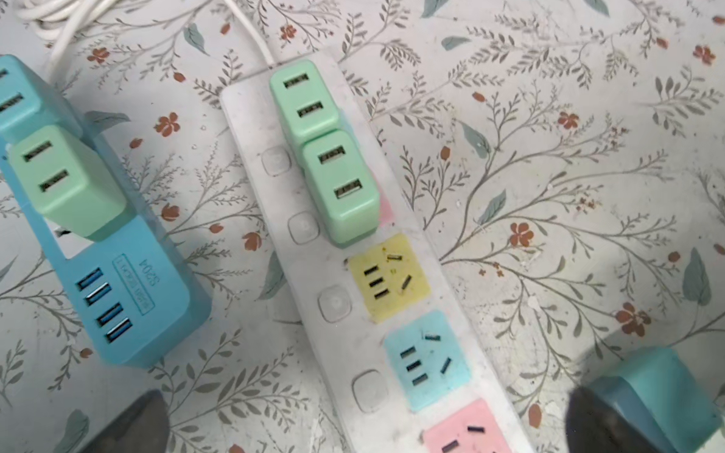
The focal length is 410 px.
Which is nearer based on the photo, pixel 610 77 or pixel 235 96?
pixel 235 96

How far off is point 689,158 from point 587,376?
160 millimetres

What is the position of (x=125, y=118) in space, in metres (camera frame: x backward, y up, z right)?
(-0.279, 0.071, -0.164)

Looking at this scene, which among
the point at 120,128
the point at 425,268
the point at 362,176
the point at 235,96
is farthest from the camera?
the point at 120,128

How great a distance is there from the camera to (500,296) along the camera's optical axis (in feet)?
0.816

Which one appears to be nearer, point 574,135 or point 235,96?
point 235,96

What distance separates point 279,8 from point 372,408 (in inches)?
10.62

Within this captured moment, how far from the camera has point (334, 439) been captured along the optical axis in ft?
0.749

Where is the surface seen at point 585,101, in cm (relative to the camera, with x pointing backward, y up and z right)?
(-28.6, 8.5, 16.1)

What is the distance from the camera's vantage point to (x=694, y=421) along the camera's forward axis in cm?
20.8

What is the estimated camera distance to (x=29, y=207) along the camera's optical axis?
22.8cm

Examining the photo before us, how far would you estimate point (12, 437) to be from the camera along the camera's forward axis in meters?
0.227

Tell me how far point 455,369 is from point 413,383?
0.022 m

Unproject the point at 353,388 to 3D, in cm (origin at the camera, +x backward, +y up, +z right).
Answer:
(-20.5, -7.1, -0.4)

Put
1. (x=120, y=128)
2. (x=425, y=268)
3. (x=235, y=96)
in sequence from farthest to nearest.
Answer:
(x=120, y=128) > (x=235, y=96) > (x=425, y=268)

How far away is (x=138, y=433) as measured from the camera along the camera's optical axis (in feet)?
0.288

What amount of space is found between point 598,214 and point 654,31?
0.523ft

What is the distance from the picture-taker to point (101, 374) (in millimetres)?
235

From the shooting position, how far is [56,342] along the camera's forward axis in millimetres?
239

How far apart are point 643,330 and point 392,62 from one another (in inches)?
8.89

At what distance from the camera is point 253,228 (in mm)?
259

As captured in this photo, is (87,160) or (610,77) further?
(610,77)

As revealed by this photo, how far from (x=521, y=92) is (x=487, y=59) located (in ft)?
0.112
